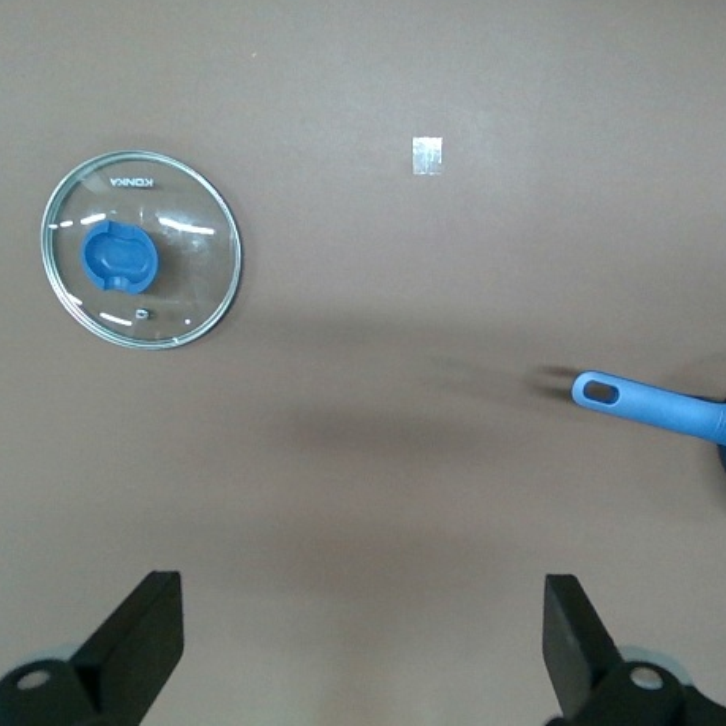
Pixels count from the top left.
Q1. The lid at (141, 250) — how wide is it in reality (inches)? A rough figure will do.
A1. 7

